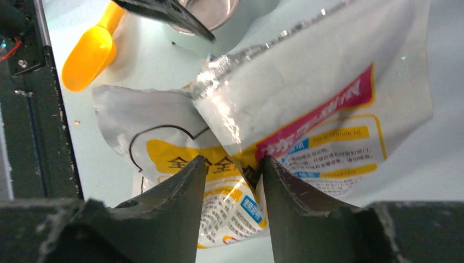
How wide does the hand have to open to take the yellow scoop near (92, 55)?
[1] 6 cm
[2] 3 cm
1
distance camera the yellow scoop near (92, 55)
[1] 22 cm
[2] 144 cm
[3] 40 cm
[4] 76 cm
3
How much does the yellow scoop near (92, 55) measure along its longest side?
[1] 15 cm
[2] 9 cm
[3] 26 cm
1
